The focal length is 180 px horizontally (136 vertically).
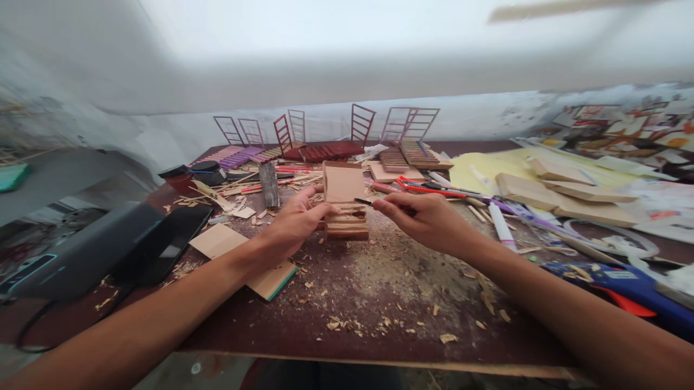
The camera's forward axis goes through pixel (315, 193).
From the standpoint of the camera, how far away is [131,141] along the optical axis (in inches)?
25.38

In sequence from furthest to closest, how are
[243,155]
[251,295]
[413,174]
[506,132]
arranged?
[506,132] → [243,155] → [413,174] → [251,295]

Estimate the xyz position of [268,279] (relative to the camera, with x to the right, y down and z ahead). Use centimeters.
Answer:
(-5.8, 14.2, 21.8)

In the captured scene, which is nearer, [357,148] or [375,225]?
[375,225]

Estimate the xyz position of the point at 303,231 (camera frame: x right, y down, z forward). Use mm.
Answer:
(-13, 56, 196)

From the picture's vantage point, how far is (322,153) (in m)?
0.44

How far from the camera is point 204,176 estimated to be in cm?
40.0

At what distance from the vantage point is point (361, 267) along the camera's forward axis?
241mm

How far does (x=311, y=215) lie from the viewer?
0.20 metres

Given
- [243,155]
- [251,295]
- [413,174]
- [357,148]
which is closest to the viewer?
[251,295]

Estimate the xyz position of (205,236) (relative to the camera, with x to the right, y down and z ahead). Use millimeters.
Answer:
(-175, 90, 278)

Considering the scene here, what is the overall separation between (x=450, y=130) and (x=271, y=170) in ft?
1.97

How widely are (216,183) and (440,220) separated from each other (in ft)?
1.43

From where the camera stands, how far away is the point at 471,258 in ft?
0.60

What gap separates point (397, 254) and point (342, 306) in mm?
116

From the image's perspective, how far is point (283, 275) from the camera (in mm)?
222

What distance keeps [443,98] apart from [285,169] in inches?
20.23

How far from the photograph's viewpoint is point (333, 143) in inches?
19.33

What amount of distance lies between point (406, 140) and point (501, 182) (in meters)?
0.27

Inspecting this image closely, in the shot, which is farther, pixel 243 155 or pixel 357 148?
pixel 243 155

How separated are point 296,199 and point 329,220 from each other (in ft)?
0.20

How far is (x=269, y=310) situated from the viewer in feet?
0.67
